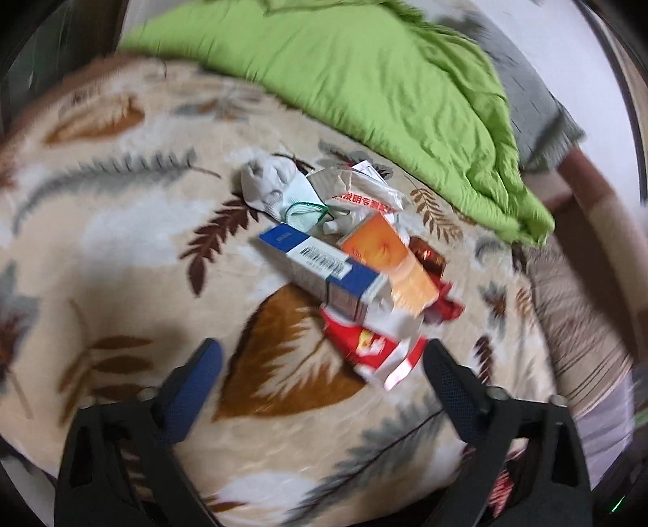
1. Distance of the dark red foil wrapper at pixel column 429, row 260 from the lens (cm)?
30.6
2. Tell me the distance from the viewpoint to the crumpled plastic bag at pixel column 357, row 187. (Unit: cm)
25.9
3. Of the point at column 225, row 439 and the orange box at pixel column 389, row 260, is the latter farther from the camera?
yes
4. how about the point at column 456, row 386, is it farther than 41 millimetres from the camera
yes
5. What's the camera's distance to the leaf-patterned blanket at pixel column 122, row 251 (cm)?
15.0
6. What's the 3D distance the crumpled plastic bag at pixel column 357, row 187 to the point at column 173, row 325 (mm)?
221
